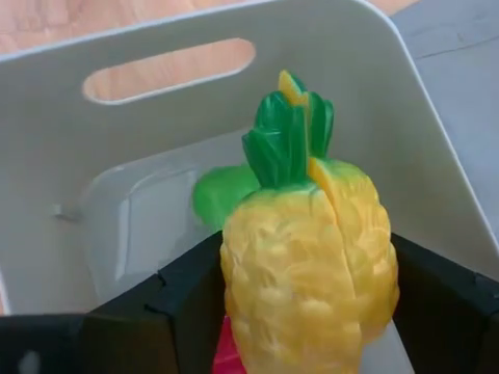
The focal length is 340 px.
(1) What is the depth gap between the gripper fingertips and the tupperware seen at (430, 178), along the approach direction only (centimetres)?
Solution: 1.3 centimetres
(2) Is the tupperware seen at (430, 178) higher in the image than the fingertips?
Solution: Yes
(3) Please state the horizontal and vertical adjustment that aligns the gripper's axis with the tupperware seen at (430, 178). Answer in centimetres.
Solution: Right 4.2 centimetres, up 2.0 centimetres
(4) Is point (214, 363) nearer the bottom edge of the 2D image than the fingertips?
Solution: Yes
